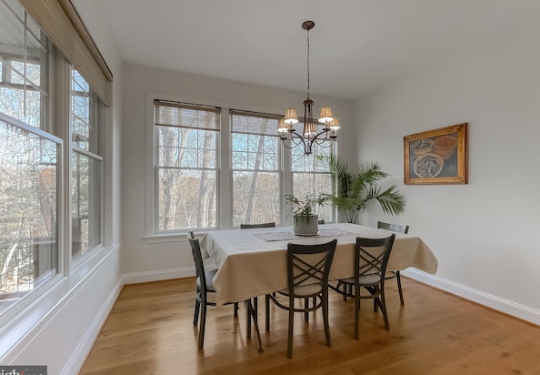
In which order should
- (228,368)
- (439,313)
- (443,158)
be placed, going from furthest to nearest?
(443,158)
(439,313)
(228,368)

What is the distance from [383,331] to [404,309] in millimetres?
577

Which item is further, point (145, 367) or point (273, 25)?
point (273, 25)

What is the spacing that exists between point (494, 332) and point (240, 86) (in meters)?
4.12

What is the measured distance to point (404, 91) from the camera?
382 centimetres

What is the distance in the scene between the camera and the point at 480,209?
2898 millimetres

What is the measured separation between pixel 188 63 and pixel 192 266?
2801mm

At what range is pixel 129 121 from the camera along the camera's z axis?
3.48 m

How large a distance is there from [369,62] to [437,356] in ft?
10.6

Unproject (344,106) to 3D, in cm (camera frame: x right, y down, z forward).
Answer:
(136, -150, 476)

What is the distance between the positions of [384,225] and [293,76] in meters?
2.41

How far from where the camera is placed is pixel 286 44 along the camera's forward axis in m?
2.96

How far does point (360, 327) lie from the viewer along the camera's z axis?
238 centimetres

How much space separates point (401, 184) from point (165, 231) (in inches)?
138

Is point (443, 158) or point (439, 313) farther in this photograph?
point (443, 158)

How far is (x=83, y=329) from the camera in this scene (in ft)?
6.42

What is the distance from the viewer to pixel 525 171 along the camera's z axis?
2515 millimetres

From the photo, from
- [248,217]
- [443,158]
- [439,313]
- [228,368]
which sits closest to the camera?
[228,368]

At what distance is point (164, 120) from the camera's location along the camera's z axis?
3.66 m

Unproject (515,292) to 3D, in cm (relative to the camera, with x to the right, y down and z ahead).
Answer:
(246, 105, 261)

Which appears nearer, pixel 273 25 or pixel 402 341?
pixel 402 341

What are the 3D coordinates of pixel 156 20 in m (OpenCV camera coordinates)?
(-1.13, -1.66, 2.59)

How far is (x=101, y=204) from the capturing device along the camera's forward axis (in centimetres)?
278
